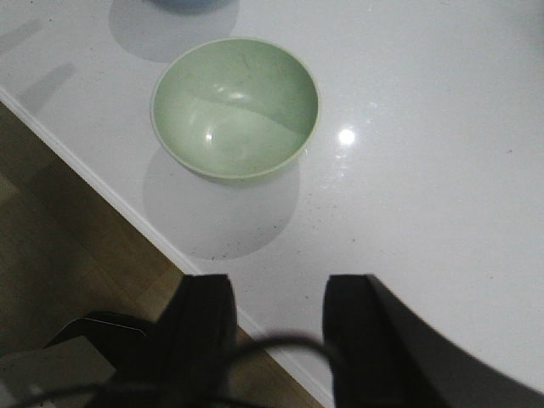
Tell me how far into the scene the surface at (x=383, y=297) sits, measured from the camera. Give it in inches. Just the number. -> 3.8
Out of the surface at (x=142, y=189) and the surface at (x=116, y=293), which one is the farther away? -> surface at (x=116, y=293)
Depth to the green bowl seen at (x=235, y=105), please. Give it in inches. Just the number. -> 15.4
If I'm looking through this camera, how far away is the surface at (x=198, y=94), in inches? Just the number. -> 14.5
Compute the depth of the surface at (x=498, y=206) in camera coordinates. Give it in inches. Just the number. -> 14.3
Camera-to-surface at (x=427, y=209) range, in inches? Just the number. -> 14.3
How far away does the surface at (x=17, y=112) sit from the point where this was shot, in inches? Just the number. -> 15.6
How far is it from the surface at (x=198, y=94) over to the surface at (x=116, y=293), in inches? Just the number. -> 34.0
